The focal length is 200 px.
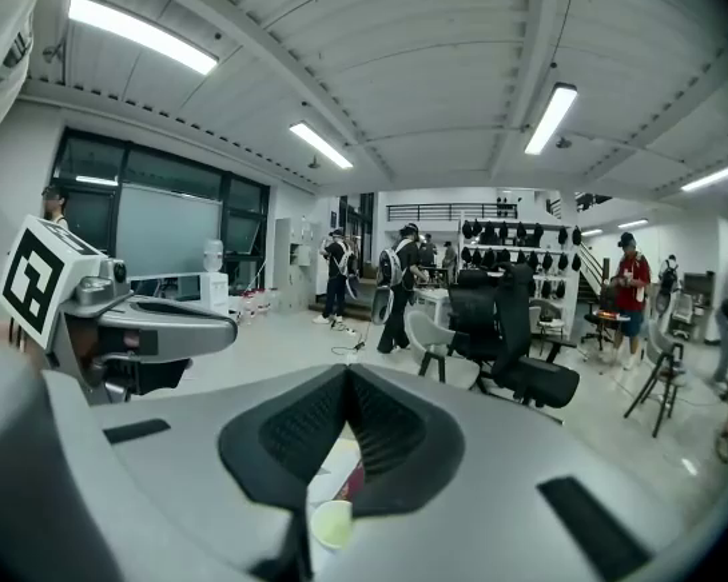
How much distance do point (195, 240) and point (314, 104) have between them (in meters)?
2.59

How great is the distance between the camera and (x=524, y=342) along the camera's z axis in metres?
1.22

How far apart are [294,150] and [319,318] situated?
113.42 inches

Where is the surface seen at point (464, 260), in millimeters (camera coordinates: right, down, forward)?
(1564, -442, 2951)

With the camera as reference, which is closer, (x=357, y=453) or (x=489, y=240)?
(x=357, y=453)

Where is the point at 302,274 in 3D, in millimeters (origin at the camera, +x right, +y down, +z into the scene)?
(-1199, -316, 3795)

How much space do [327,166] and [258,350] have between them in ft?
10.86

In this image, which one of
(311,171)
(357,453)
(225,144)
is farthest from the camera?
(311,171)

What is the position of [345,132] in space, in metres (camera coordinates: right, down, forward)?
(-0.203, -1.906, 1.982)

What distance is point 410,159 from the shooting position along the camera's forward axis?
2916 millimetres

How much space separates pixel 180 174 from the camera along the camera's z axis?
2014 mm

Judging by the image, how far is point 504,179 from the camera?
2.88m

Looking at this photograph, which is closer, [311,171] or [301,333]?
[301,333]

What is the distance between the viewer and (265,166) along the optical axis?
2.89m

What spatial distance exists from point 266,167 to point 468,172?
3.70m

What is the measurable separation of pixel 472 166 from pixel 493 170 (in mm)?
449

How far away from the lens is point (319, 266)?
166.41 inches

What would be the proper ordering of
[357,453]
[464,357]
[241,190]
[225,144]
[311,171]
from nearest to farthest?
[357,453] < [464,357] < [225,144] < [241,190] < [311,171]

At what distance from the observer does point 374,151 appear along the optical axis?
2698 mm

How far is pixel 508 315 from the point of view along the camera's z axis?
1.21 meters

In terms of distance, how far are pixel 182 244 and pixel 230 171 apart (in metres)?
1.52

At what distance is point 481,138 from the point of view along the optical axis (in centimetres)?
205.0
